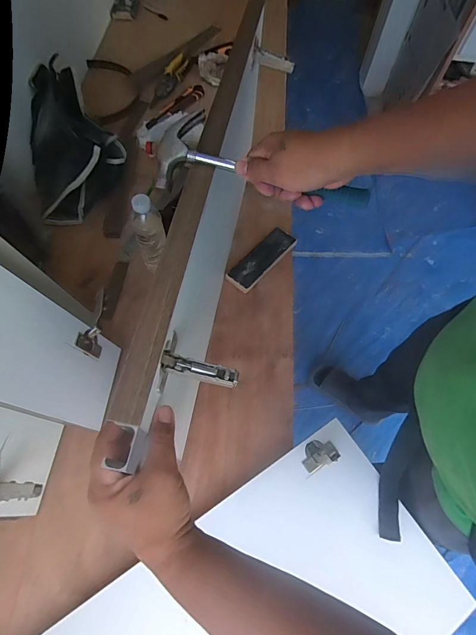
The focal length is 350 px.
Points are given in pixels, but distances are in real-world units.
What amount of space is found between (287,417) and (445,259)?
131.3 cm

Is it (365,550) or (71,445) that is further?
(71,445)

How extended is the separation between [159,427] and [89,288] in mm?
515

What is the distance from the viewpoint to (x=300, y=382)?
1.276m

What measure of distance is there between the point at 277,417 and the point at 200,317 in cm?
24.1

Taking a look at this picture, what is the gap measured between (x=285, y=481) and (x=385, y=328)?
3.328 feet

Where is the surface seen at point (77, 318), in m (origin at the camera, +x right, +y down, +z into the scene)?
(-0.251, 0.001, 0.555)

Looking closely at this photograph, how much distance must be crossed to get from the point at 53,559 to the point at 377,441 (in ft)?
3.333

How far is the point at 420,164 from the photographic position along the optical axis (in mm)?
349

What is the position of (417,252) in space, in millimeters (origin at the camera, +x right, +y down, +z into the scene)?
(804, -291, 1581)

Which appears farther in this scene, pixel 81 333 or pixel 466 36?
pixel 466 36

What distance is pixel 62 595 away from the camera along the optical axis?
510 millimetres

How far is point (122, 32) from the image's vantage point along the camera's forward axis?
1.215 metres

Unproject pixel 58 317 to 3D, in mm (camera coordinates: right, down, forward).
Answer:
(-265, 0, 522)

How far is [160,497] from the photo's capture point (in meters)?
0.289

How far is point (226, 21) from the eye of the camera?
3.945 ft

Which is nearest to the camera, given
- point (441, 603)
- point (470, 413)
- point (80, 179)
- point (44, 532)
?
point (470, 413)

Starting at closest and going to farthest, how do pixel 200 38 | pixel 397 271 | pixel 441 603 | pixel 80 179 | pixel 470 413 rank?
pixel 470 413 → pixel 441 603 → pixel 80 179 → pixel 200 38 → pixel 397 271

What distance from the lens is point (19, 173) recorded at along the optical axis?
0.790m

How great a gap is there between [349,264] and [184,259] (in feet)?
4.374

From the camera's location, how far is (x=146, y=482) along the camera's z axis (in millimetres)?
290

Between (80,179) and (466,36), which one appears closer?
(80,179)

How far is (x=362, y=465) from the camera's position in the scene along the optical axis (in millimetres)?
589
